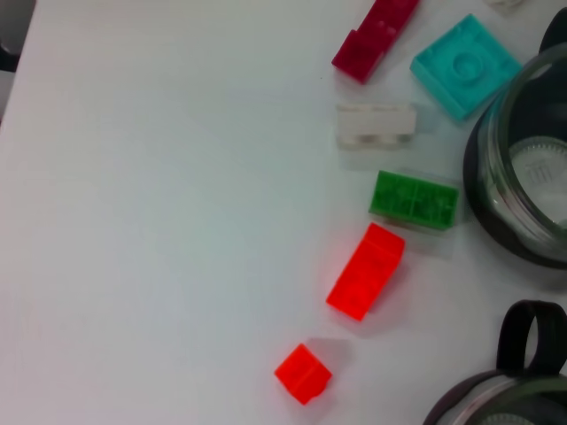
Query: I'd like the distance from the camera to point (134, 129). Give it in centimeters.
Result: 22.8
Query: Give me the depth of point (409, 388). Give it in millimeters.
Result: 202
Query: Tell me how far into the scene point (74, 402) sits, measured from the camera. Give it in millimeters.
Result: 203
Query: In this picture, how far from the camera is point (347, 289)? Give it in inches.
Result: 8.0
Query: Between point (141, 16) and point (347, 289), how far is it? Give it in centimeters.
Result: 15.0
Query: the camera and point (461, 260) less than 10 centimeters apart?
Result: no
